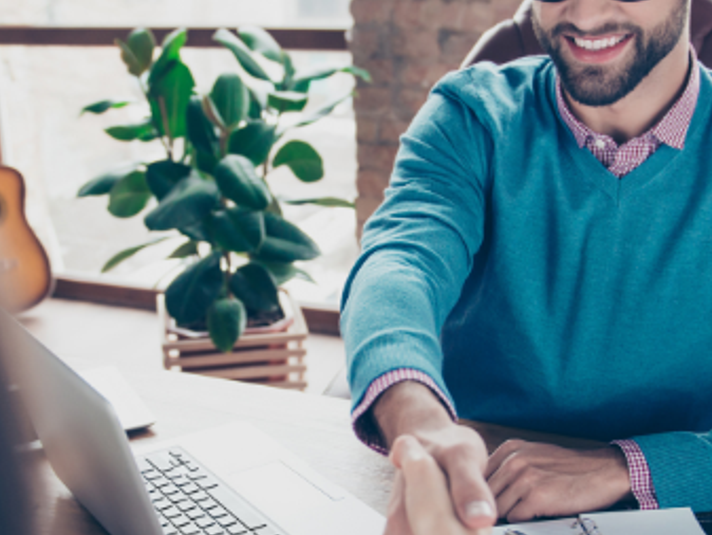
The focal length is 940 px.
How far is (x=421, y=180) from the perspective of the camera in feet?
4.39

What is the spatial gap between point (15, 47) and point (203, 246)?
1.04 metres

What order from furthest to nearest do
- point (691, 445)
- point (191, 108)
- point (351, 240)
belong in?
point (351, 240)
point (191, 108)
point (691, 445)

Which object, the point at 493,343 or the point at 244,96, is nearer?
the point at 493,343

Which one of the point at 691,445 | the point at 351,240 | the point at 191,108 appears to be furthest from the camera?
the point at 351,240

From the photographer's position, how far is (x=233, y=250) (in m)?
2.22

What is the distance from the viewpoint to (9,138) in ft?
11.1

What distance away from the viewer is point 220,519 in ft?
3.16

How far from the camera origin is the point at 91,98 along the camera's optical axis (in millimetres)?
3262

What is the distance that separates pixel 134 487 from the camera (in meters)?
0.78

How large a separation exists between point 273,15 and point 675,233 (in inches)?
77.8

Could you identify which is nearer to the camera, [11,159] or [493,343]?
[493,343]

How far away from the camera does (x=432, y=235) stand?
48.8 inches

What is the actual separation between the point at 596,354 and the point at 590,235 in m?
0.16

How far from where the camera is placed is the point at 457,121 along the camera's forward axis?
138 cm

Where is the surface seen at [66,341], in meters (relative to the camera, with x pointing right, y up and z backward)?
(-0.97, -0.25, -3.10)

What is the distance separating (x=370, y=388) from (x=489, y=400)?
0.43m

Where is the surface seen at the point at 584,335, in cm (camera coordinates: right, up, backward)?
(31, -9, -130)

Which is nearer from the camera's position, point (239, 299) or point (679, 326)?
point (679, 326)

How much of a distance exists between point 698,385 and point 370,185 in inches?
63.1

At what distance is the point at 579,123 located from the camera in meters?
1.34

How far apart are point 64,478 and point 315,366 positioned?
190 centimetres

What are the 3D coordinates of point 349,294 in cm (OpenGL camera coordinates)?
(-1, -3, -116)
